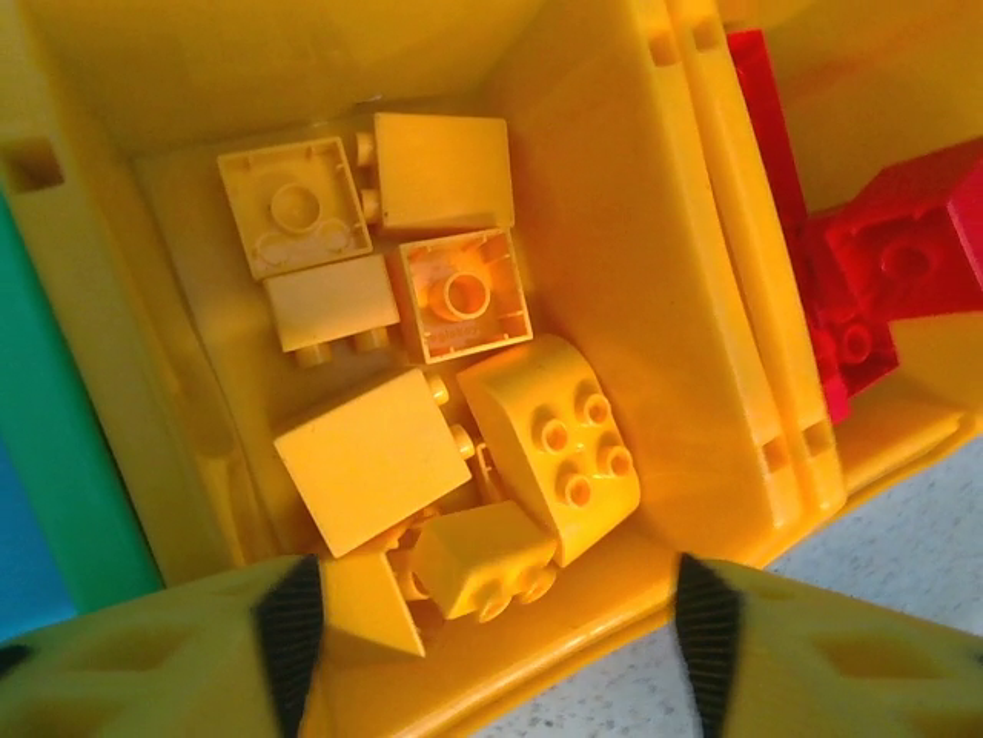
Query: Looking through the gripper camera, what's the vertical distance between the gripper's aim line and the yellow bin @ (125, 96) (millimeters)? A rough figure will do. Number only. Count up as positive.
Result: +67
Query: Please report the left/right offset of the yellow brick @ (370, 457) from the gripper. (Unit: millimeters) A rough figure will do. Number only. Count right as positive.
Result: -31
Query: The yellow bin @ (125, 96), left of the hand or right of it?
Result: left
Query: What's the sideways correction so the jaws line up with the yellow lego @ (541, 408) (millimeters)? A rough figure will do. Number only. Use signs: + is right.
Result: +11
Query: How far in front of the end effector tip, along its axis, is the yellow lego @ (541, 408) (millimeters)? A rough figure will do. Number only.
Result: 70
Query: How far must the jaws travel forward to reach the level of the yellow brick @ (370, 457) (millimeters)? A rough figure will do. Number only.
Result: 50
